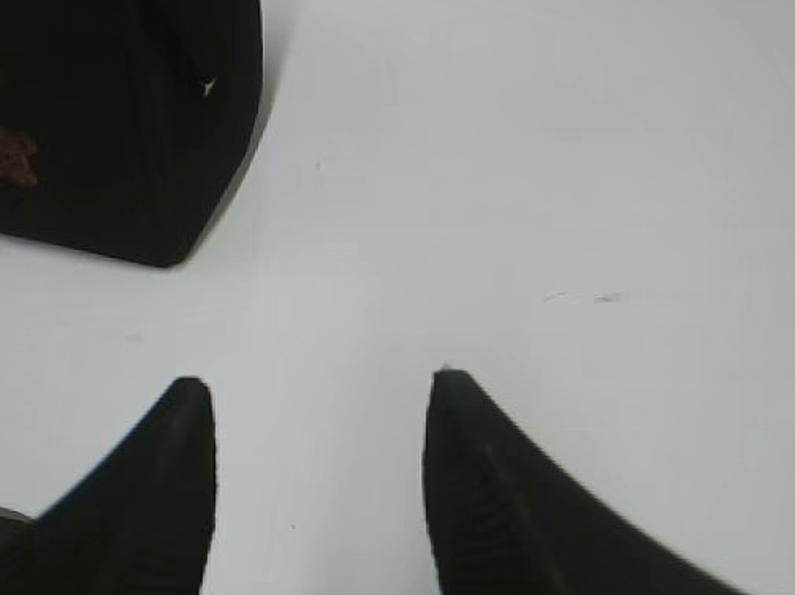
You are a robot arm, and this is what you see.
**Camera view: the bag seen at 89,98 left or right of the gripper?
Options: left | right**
left

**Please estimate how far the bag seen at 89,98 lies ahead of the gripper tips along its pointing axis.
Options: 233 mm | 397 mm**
233 mm

